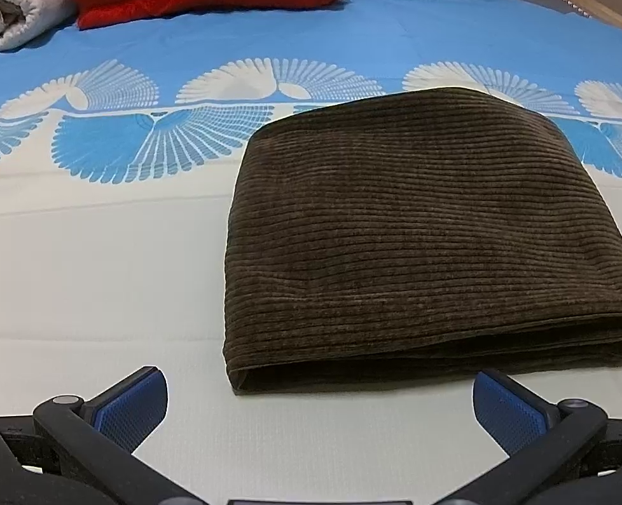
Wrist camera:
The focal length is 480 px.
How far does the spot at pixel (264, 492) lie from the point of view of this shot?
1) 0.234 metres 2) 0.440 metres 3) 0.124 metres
1
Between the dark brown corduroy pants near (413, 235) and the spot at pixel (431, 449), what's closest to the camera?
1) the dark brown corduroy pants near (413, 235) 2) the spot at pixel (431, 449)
2
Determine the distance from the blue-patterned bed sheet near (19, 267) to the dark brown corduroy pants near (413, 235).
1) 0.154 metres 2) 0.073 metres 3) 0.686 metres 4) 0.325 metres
4
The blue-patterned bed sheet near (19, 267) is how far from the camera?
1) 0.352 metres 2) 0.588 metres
1
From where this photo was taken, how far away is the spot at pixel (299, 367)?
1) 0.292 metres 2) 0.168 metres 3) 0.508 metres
1
